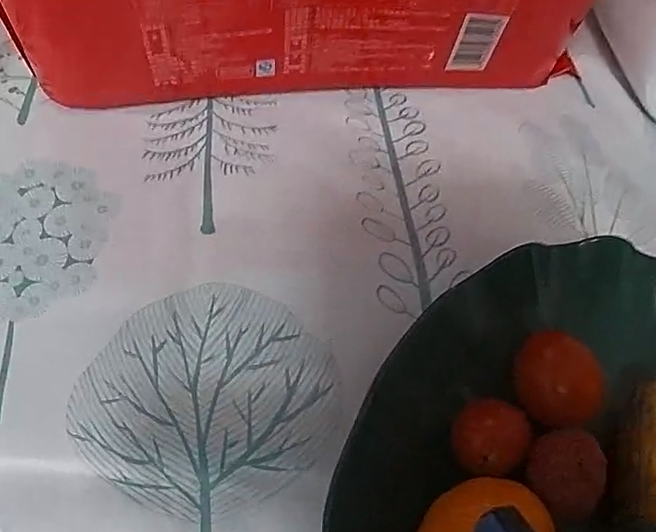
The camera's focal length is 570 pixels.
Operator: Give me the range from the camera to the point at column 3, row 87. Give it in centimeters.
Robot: About 27.0 centimetres.
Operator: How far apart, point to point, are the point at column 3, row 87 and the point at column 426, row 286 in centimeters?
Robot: Approximately 24.8 centimetres.
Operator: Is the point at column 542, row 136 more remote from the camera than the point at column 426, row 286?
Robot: Yes
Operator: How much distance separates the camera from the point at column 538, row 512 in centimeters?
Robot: Approximately 14.9 centimetres.
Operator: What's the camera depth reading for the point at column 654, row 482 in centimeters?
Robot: Estimated at 15.6 centimetres.
